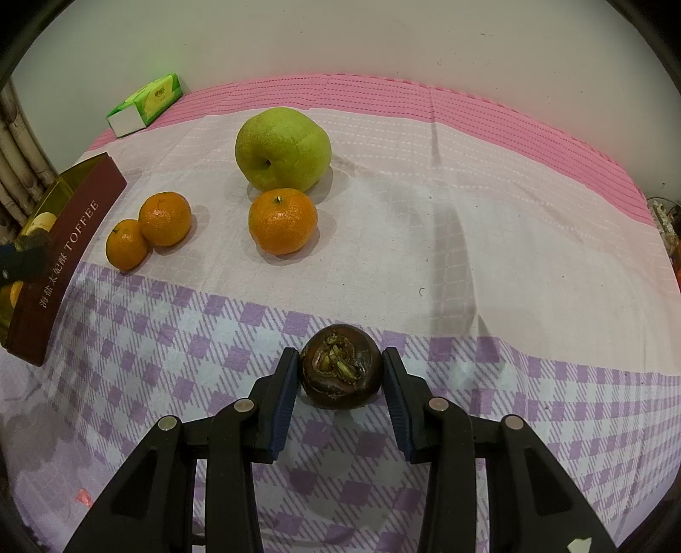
the cloth at (467, 255) observed depth:
15.4 cm
farther target (the surface at (413, 133), the surface at (532, 358)):
The surface at (413, 133)
depth of the surface at (329, 498):
9.3 cm
